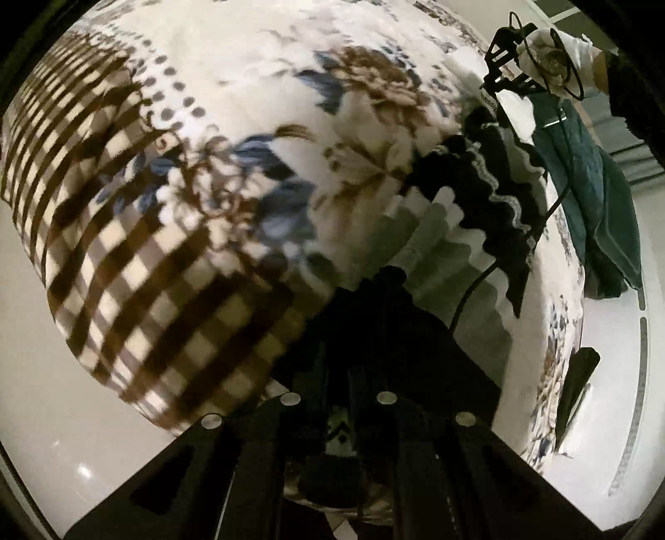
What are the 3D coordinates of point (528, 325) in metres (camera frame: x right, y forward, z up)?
(0.289, 0.295, -0.066)

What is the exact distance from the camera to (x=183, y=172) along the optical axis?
0.391 feet

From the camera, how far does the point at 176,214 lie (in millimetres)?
118

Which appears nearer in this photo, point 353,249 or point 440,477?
point 440,477

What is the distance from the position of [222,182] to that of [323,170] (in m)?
0.068

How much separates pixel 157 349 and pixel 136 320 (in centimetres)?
2.0

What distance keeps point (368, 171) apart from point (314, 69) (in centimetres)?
11.4

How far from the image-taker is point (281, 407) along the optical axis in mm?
76

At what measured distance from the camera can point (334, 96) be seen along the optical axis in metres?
0.174

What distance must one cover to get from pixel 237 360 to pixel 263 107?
165mm

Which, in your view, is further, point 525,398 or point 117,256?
point 525,398

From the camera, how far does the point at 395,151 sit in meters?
0.199

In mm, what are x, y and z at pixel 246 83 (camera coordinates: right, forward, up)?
(-65, 136, 145)

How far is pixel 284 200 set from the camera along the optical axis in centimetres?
14.7

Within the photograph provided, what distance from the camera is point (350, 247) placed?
16.5cm

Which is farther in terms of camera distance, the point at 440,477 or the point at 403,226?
the point at 403,226

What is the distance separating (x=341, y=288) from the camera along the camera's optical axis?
159 millimetres

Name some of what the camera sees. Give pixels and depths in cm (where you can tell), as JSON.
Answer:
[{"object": "small garment", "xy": [469, 195]}, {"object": "floral bed cover", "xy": [232, 83], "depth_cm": 13.1}]
